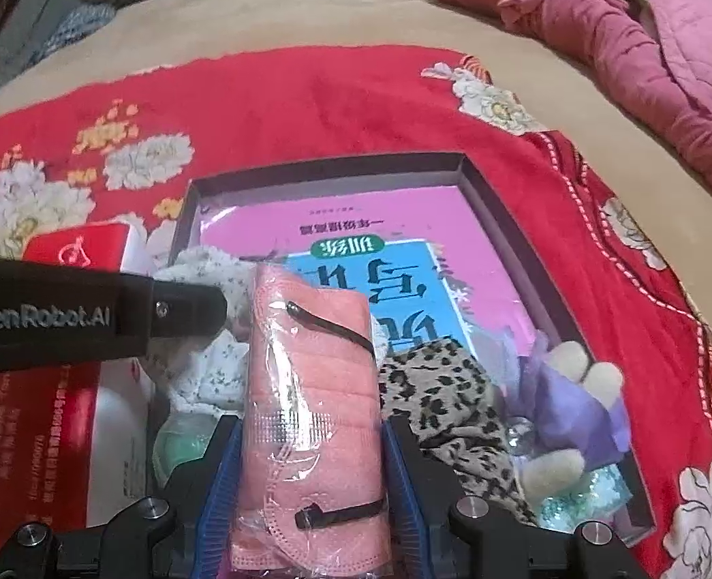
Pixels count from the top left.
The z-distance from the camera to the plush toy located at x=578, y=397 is 14.3 cm.
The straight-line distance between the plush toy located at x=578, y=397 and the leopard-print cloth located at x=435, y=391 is 5.8 cm.
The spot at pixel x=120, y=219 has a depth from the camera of 32.0 cm.
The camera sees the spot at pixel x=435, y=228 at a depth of 30.7 cm.
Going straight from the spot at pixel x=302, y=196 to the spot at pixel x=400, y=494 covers 27.0 cm.
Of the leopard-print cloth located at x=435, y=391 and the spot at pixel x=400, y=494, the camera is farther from the leopard-print cloth located at x=435, y=391.
